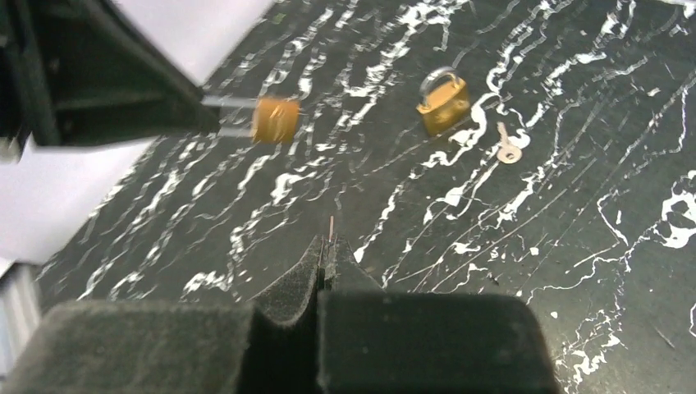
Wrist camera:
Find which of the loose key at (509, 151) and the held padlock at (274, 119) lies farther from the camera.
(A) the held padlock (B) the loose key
B
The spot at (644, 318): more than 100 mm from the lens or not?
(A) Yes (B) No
A
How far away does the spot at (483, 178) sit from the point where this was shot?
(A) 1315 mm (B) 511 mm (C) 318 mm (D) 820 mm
C
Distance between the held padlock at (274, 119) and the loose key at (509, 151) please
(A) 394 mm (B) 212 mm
B
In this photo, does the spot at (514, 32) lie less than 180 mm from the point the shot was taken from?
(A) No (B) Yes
A
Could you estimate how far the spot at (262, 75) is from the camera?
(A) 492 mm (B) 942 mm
A
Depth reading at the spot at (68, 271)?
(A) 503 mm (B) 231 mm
A
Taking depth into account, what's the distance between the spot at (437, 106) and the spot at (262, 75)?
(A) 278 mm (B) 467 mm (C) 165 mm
A
